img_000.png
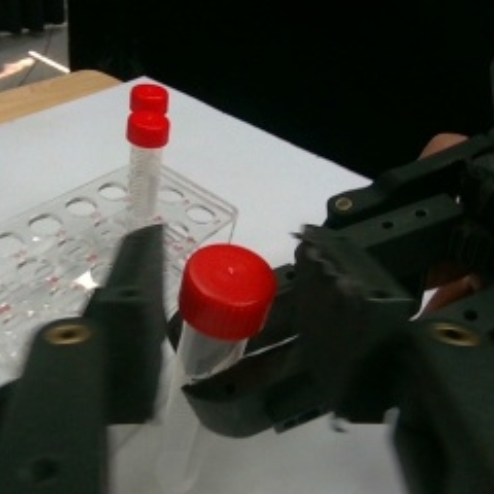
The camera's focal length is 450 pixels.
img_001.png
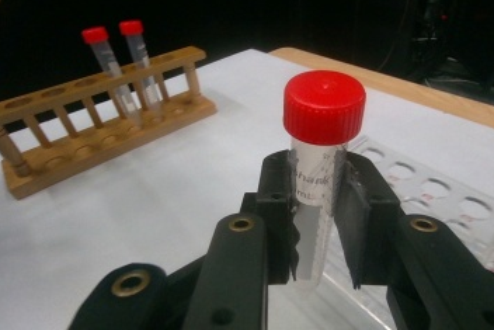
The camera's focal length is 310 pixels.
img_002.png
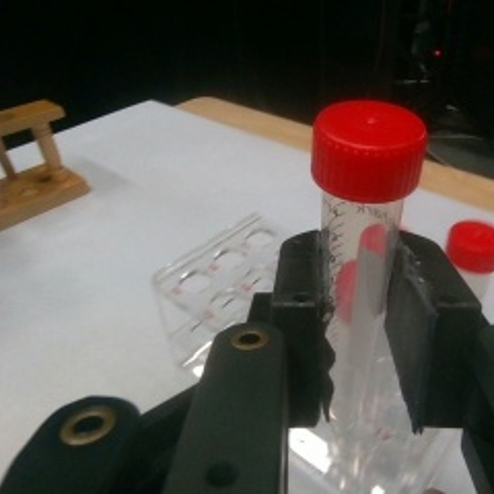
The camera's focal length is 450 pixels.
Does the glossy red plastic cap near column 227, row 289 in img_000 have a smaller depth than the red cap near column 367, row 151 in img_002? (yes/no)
no
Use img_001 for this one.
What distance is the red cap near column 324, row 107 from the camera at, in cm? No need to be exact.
6 centimetres
